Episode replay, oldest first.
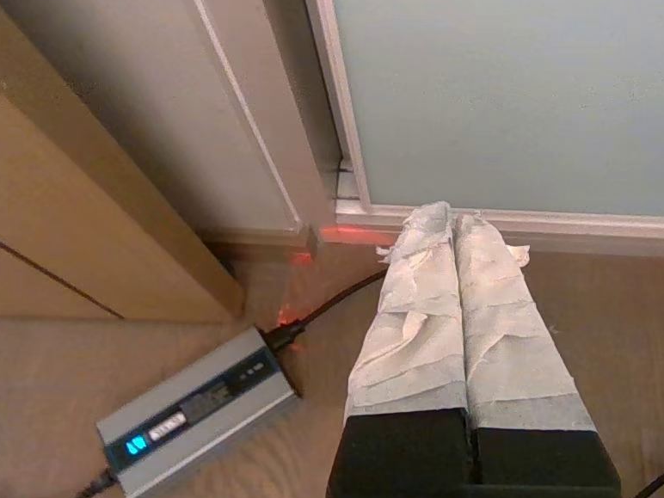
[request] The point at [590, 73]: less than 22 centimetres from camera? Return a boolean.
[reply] false
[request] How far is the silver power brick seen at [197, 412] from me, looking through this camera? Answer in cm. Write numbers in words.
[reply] sixty-six centimetres
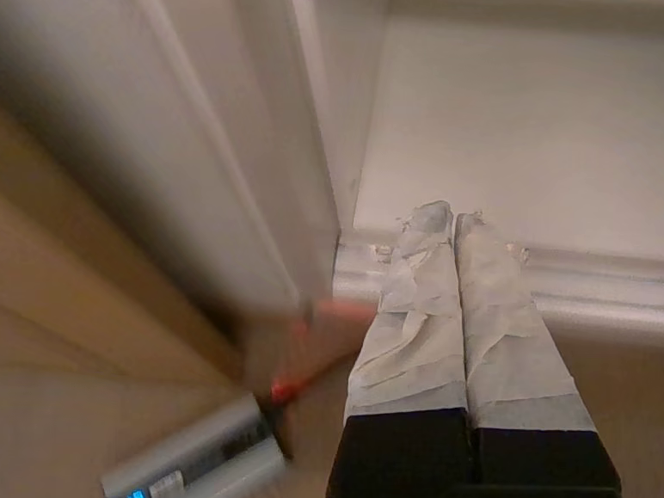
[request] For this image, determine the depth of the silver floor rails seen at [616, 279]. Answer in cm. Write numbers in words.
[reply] seventy-five centimetres
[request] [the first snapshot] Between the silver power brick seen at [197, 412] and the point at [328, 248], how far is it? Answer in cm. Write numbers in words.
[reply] twenty-seven centimetres
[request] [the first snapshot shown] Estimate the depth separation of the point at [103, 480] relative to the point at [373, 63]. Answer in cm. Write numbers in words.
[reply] twenty-one centimetres
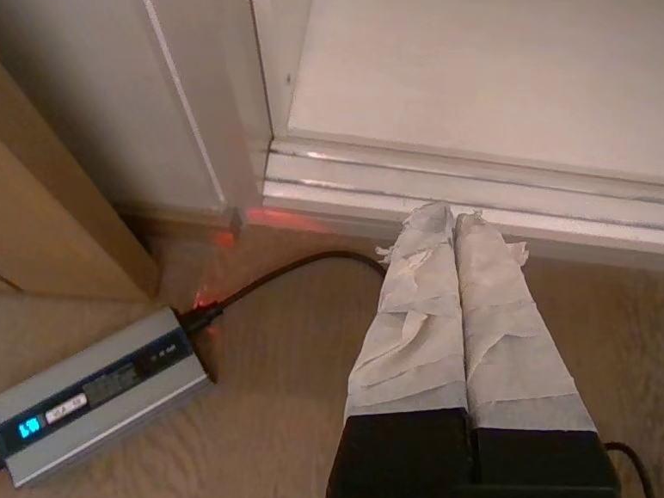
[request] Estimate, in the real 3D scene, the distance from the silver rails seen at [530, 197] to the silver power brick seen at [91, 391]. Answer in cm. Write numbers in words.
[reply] fifty-seven centimetres
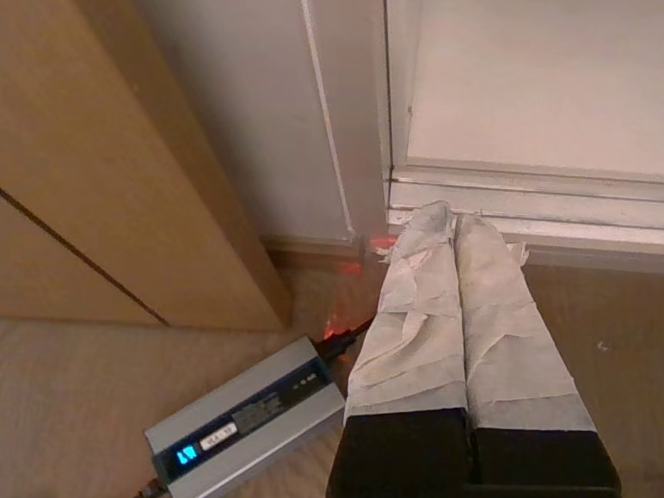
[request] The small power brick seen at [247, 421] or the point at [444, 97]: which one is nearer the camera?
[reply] the small power brick seen at [247, 421]
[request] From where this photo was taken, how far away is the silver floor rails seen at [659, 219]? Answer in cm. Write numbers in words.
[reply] sixty-seven centimetres
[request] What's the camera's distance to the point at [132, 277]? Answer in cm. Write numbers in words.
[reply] fifty-eight centimetres
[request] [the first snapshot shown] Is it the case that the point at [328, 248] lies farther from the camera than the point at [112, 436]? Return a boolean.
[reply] true
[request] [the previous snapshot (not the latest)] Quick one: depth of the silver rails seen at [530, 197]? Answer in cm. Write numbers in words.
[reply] seventy-two centimetres
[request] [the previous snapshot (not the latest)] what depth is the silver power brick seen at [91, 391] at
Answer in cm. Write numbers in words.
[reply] sixty-four centimetres
